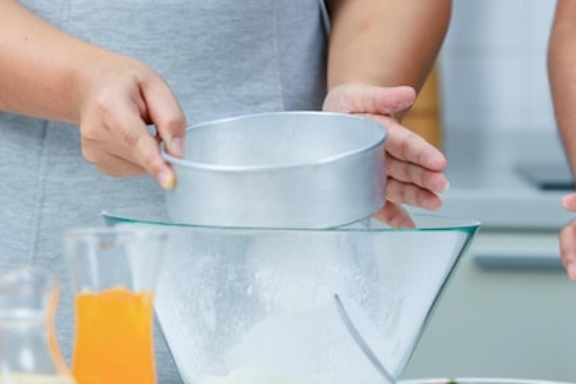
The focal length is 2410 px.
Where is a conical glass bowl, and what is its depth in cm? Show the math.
Pixel: (296, 305)
Edge pixels: (156, 311), (439, 293)
Size in pixels = sqrt((439 - 156)^2 + (311 - 293)^2) = 284 px
Physical size ≈ 22.3 cm
Depth = focal length * physical size / size in pixels = 2410 * 22.3 / 284 = 189.2 cm
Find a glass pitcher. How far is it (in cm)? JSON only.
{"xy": [114, 364], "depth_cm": 164.7}
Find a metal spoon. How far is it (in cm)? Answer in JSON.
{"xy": [366, 347], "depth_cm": 189.2}
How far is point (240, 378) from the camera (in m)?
1.866
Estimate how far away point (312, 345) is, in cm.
188.5
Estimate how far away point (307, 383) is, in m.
1.865
